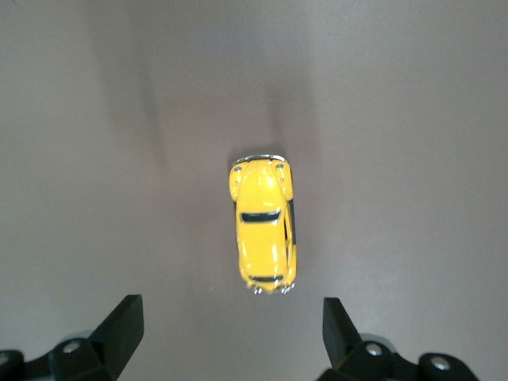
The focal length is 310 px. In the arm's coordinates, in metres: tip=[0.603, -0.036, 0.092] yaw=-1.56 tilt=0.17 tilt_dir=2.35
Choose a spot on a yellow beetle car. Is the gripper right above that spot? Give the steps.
Yellow beetle car: pixel (259, 178)
Going straight down, the gripper lands at: (250, 254)
Offset right in the picture: about 0.007 m
Offset up in the picture: about 0.055 m
Picture right, in the arm's axes = (cos(yaw), sin(yaw)) = (cos(-1.56), sin(-1.56)) = (0.011, -1.000)
Picture up, in the arm's axes = (-sin(yaw), cos(yaw)) = (1.000, 0.011)
Move = offset right * picture right + offset up * picture up = 0.007 * (0.011, -1.000) + 0.055 * (1.000, 0.011) = (0.055, -0.006) m
Target = tip + move = (0.603, -0.036) + (0.055, -0.006) = (0.658, -0.042) m
Distance to move = sqrt(0.055^2 + (-0.006)^2) = 0.055 m
Lined up (within 0.02 m)? 0.055 >= 0.02, so no
